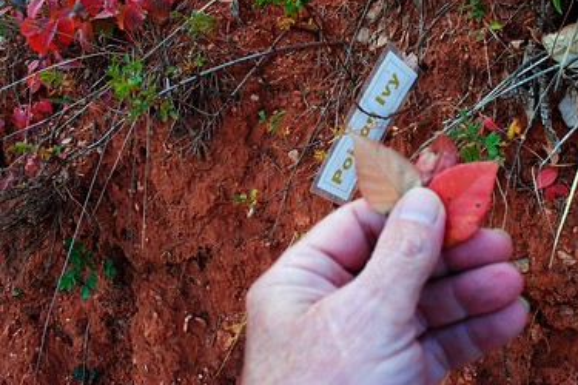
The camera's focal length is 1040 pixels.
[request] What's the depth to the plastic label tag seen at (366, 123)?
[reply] About 83.8 cm.
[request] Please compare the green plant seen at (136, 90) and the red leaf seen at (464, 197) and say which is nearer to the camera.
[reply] That's the red leaf.
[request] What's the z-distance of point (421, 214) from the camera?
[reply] 56.4 cm, roughly.
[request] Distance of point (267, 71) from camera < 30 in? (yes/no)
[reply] no
